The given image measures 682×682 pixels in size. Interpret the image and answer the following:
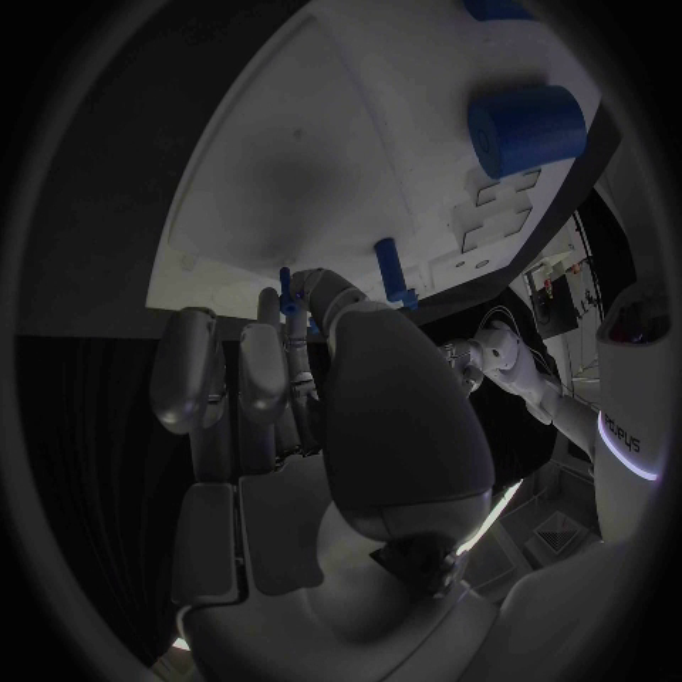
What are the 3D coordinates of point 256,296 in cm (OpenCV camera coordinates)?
(-8.5, -3.8, 19.2)

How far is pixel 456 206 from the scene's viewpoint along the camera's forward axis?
0.402 ft

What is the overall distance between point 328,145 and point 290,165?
0.02m

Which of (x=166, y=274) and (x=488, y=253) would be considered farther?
(x=488, y=253)

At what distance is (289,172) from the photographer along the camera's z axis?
0.07 metres

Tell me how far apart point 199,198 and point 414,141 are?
0.10 m

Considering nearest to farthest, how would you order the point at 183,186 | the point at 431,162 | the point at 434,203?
1. the point at 183,186
2. the point at 431,162
3. the point at 434,203

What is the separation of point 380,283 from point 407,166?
15.0cm

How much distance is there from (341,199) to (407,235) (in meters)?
0.07

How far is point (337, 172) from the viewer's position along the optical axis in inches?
2.94

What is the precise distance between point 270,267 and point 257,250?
0.070ft

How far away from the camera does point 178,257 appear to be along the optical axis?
0.10 meters

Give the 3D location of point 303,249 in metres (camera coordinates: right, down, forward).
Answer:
(-0.022, -0.049, 0.123)

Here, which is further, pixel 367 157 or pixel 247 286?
pixel 247 286

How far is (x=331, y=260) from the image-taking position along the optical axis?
0.478 feet

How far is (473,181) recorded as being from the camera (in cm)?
9.0

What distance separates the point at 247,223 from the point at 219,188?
2.5cm

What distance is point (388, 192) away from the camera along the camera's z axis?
0.299 feet

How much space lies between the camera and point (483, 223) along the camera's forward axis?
4.69 inches

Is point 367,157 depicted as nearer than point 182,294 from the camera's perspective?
Yes

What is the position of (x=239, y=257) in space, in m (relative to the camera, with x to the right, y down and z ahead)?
(-0.062, -0.043, 0.110)

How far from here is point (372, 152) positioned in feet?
0.22

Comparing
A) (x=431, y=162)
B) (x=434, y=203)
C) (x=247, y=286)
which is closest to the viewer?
(x=431, y=162)
